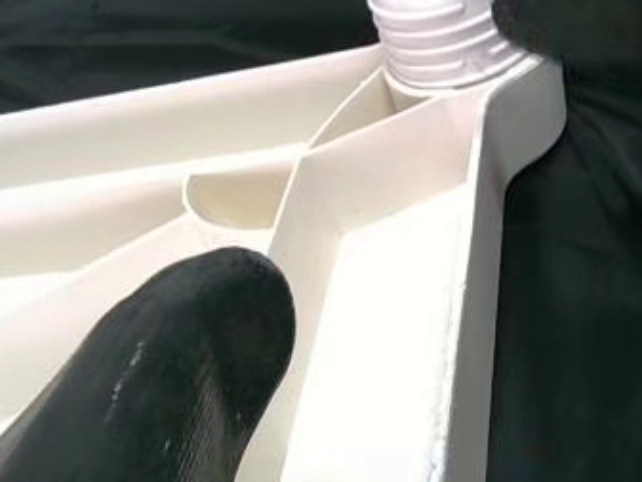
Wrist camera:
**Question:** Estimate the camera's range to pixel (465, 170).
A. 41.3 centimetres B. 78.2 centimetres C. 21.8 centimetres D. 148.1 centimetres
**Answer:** C. 21.8 centimetres

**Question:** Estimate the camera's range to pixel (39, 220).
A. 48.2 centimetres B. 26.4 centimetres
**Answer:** B. 26.4 centimetres

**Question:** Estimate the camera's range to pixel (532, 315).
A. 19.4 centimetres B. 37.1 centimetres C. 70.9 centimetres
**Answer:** A. 19.4 centimetres

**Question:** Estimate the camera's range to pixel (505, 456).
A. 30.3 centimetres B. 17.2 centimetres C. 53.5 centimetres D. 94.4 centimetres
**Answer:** B. 17.2 centimetres

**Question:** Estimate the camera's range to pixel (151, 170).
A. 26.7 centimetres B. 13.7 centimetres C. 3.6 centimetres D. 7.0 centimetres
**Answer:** A. 26.7 centimetres

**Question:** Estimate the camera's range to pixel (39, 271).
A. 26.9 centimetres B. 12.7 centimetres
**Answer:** A. 26.9 centimetres

